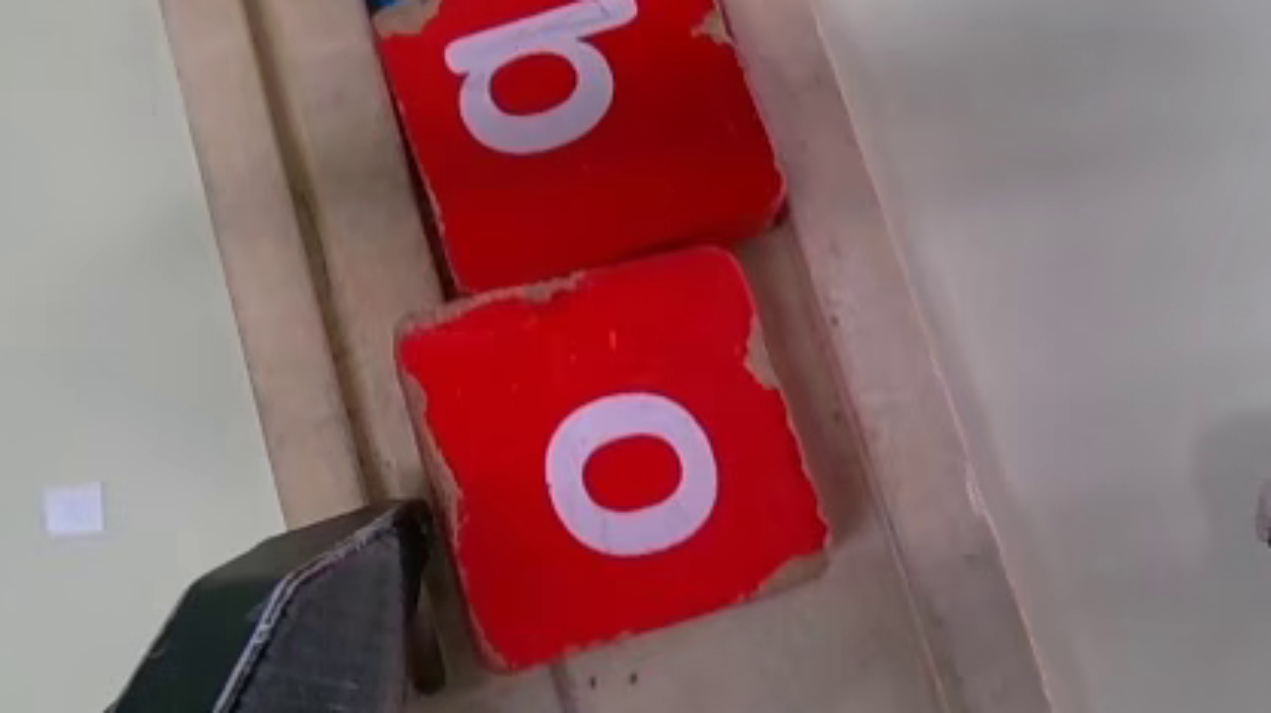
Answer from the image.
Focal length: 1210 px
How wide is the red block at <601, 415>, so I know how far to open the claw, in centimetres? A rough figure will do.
roughly 3cm

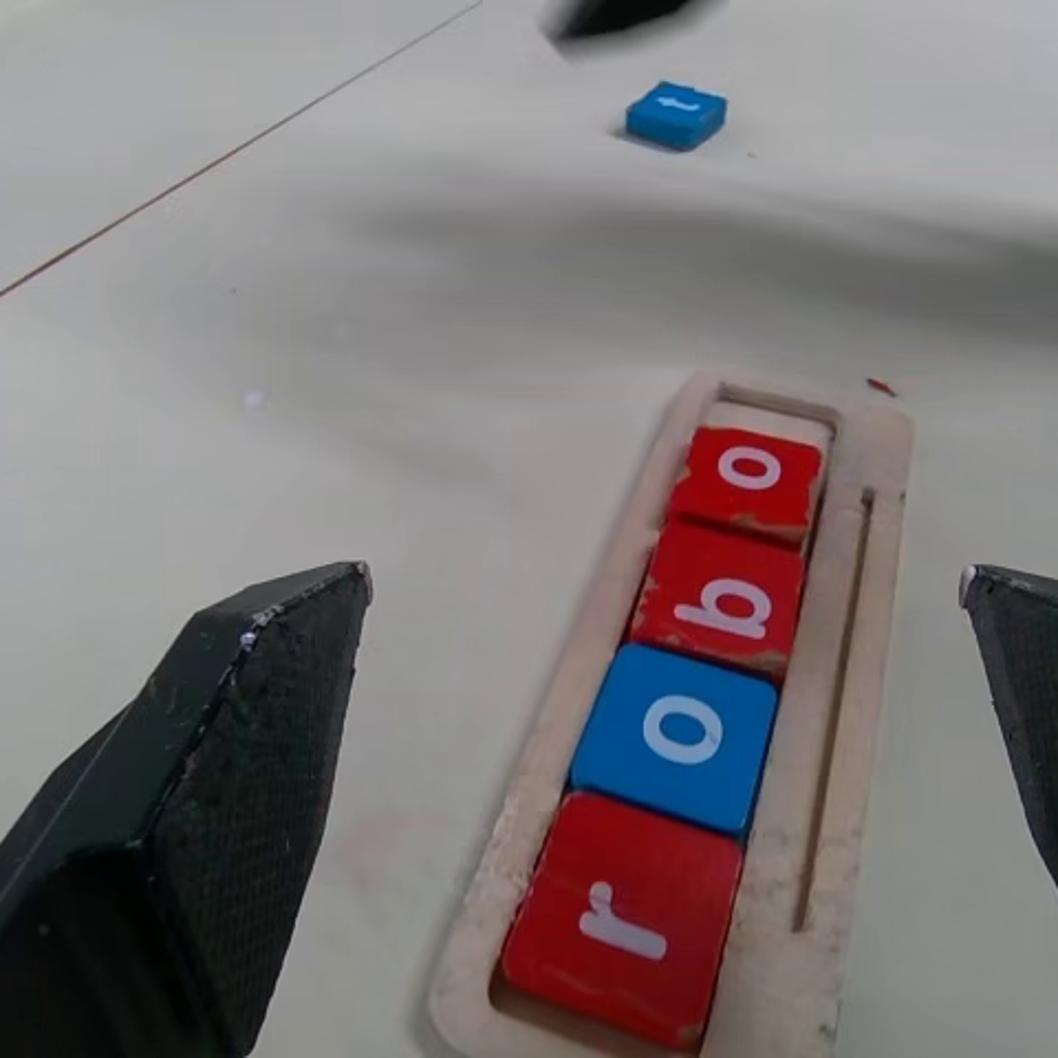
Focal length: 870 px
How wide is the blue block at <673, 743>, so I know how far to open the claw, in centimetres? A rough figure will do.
roughly 3cm

